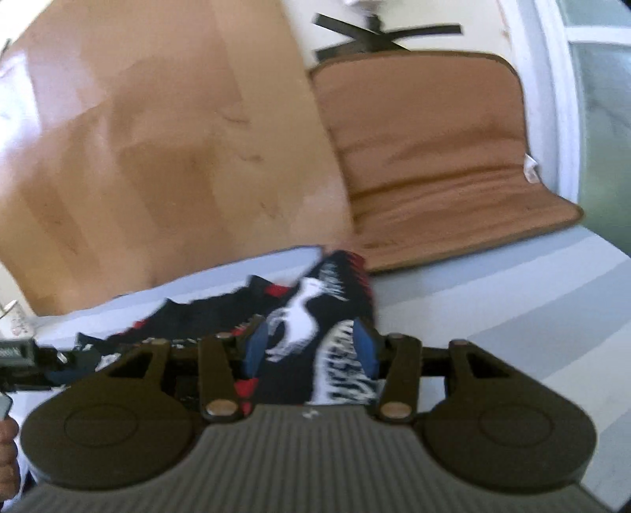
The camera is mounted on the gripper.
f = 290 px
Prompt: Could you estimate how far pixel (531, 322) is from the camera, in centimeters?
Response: 16.9 cm.

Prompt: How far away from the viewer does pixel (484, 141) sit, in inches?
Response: 13.6 in.

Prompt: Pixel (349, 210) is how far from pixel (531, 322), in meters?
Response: 0.251 m.

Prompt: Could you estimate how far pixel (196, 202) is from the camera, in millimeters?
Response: 386 mm.

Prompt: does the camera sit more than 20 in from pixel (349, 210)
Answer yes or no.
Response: No.

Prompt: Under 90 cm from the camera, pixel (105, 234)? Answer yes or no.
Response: Yes.

